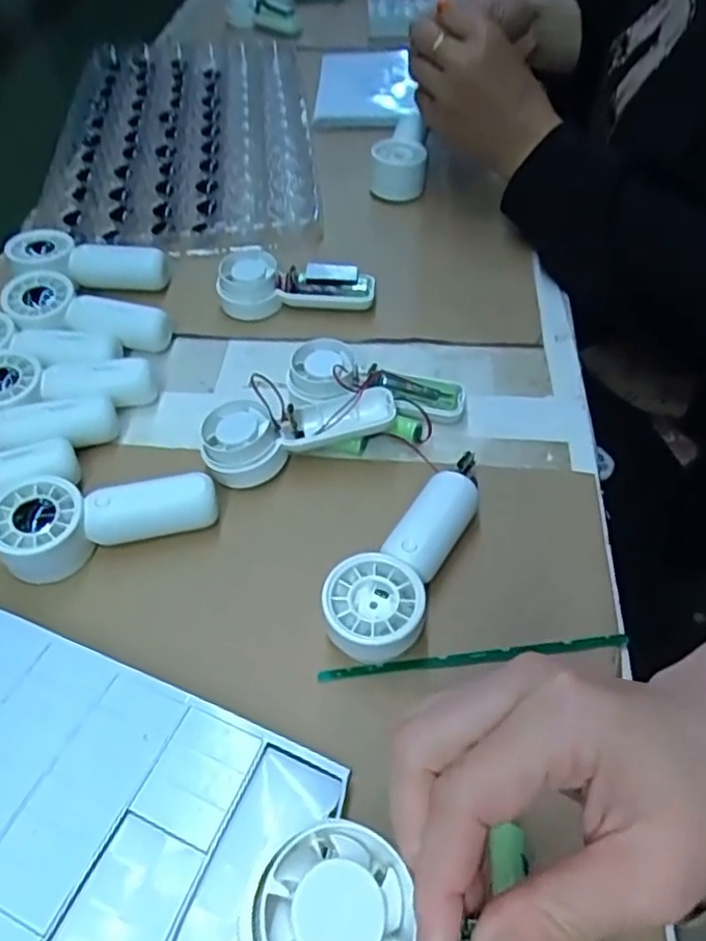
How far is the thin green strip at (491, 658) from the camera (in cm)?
32.4
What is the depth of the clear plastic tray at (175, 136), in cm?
65.9
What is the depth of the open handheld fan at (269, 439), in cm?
40.2
